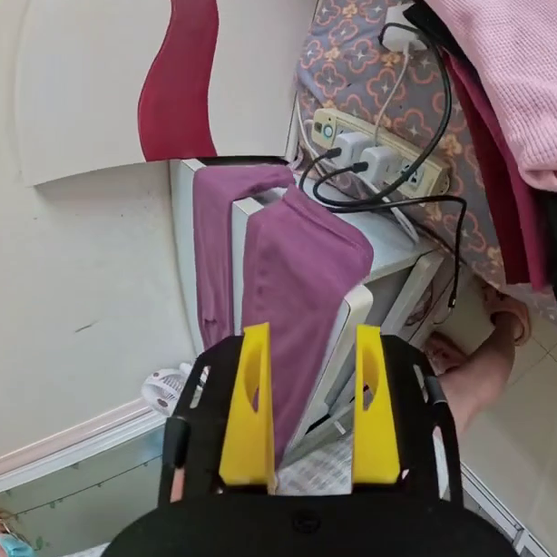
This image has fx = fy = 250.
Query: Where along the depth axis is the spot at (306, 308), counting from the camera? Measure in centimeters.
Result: 21.0 cm
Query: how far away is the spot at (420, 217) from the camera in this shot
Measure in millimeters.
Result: 334 mm
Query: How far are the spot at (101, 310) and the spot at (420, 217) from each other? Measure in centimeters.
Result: 77.4 cm
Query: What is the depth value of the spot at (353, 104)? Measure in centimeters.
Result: 34.7 cm
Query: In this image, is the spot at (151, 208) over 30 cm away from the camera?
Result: yes
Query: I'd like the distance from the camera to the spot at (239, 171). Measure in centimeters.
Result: 33.6 cm
